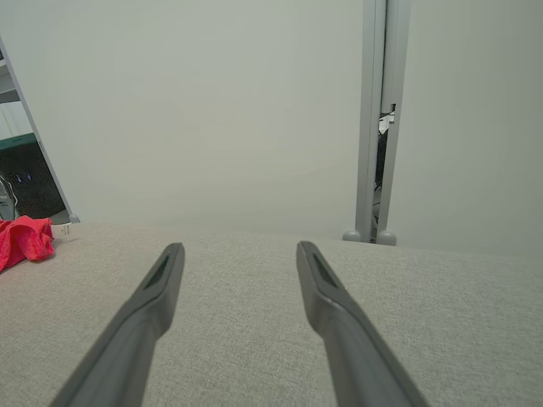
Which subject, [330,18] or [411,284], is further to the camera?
[330,18]

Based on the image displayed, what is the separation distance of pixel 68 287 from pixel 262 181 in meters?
0.462

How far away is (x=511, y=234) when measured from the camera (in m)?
0.564

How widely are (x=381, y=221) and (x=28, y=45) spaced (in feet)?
3.406

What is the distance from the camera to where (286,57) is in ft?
1.844

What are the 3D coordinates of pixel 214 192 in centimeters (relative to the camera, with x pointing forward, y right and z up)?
(72.4, -15.0, 2.9)

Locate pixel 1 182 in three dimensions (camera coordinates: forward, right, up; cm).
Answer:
(134.5, -147.7, 12.2)

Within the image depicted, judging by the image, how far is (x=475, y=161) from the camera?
1.778 ft

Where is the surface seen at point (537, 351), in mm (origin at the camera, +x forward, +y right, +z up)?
(198, 183, -102)

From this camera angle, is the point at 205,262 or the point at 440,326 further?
the point at 205,262

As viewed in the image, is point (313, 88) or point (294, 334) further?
point (313, 88)

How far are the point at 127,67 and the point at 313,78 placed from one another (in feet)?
1.467

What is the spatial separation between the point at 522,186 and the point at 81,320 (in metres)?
0.702

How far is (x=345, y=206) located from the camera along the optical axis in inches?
25.23

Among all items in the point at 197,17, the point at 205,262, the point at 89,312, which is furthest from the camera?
the point at 197,17

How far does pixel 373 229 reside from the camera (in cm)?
66.3

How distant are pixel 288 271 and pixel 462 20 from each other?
481mm

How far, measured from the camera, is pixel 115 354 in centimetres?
5.6

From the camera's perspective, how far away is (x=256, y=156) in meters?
0.655

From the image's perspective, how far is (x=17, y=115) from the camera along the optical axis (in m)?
2.158

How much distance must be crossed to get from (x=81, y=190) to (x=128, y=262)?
70.9cm

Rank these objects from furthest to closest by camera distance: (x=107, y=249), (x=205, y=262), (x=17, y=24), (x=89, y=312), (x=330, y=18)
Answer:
(x=17, y=24), (x=330, y=18), (x=107, y=249), (x=205, y=262), (x=89, y=312)

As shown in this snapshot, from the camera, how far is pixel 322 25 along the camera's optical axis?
528mm
